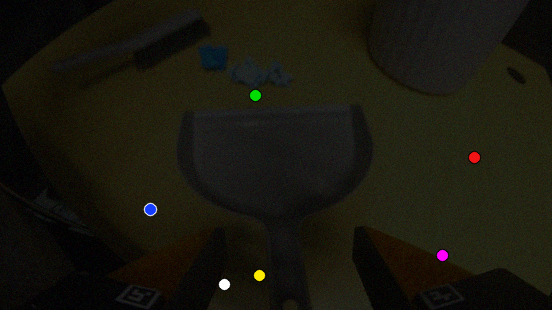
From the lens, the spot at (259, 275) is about 23.9 cm away.
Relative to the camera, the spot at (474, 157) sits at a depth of 29.1 cm.
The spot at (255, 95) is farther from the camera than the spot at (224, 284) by 11.7 cm.
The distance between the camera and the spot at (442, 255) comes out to 23.6 cm.
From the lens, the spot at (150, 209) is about 27.3 cm away.
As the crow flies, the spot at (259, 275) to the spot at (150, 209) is 14.4 cm.
